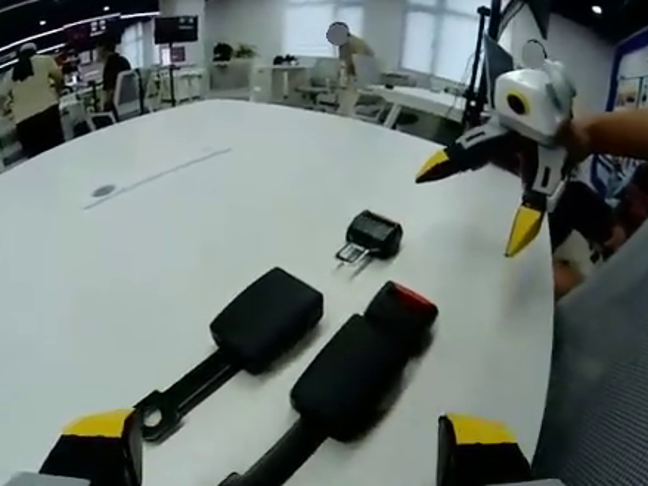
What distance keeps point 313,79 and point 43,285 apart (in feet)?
15.38

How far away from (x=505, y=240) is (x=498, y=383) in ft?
0.82

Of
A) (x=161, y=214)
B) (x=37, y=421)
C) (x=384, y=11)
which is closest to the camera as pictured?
(x=37, y=421)

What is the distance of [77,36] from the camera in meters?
3.41

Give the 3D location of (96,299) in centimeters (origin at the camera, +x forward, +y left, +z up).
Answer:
(23.1, 20.9, -5.0)

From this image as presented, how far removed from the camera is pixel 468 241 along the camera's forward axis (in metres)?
0.38

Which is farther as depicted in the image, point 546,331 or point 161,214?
point 161,214

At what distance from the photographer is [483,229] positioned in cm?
41.5

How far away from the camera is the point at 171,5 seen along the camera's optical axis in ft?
13.52

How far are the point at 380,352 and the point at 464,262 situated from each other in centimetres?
20.3

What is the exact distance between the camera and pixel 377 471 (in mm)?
155

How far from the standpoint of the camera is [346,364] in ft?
0.61

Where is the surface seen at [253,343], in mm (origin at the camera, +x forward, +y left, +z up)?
(195, 46, -66)

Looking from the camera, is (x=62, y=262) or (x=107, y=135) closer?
(x=62, y=262)

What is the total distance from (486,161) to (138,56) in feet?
22.31

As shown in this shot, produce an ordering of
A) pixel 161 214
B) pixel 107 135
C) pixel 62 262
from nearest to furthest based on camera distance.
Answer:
pixel 62 262, pixel 161 214, pixel 107 135

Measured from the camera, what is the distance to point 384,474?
0.15 m

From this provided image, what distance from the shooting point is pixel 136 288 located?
250mm

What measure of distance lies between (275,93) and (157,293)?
434.5 centimetres

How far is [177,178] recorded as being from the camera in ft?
1.44

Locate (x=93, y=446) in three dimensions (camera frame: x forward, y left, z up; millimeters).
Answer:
(58, 66, -60)

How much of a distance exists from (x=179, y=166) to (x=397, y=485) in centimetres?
52.1
